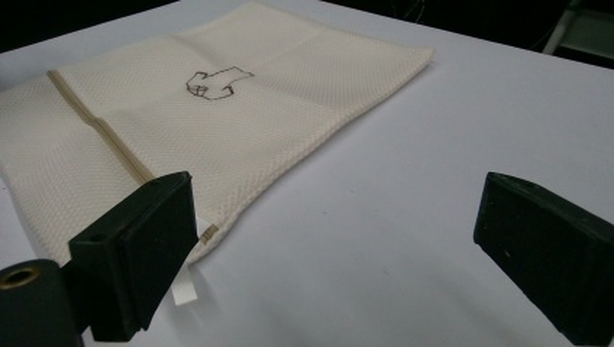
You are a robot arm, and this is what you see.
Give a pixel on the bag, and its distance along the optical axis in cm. x=217, y=116, 28 cm
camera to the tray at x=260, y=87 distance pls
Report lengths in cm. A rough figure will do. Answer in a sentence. I'd need a view that shows the tray, and this one doesn't.
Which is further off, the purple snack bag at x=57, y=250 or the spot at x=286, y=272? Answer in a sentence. The camera can't see the purple snack bag from here.
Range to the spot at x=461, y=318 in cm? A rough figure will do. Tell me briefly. Looks like 16 cm.
